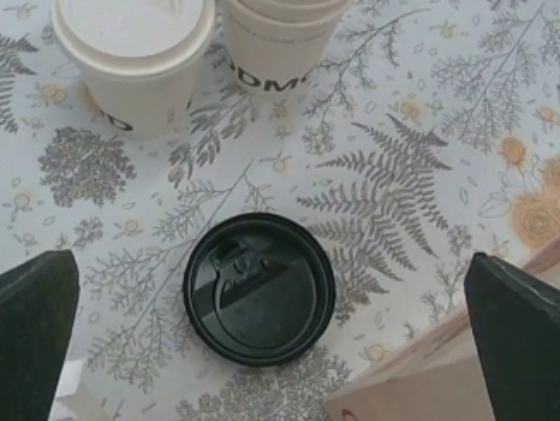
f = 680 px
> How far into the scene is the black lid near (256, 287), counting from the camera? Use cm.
41.6
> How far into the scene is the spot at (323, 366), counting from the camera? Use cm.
42.4
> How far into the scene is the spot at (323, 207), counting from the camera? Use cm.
45.9
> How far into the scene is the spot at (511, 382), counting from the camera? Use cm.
12.5
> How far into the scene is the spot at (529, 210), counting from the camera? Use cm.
47.7
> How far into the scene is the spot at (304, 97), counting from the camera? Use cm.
48.5
